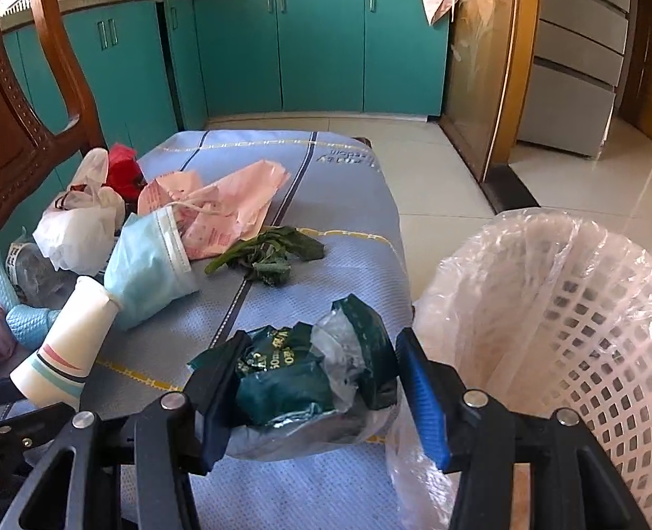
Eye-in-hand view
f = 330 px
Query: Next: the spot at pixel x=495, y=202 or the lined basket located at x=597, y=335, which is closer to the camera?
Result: lined basket located at x=597, y=335
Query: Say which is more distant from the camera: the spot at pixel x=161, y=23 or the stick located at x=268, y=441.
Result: stick not found
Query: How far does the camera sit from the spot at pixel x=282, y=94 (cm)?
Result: 151.3
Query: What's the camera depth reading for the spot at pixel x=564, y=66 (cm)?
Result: 110.6
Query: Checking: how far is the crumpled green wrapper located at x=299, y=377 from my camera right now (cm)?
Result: 9.1
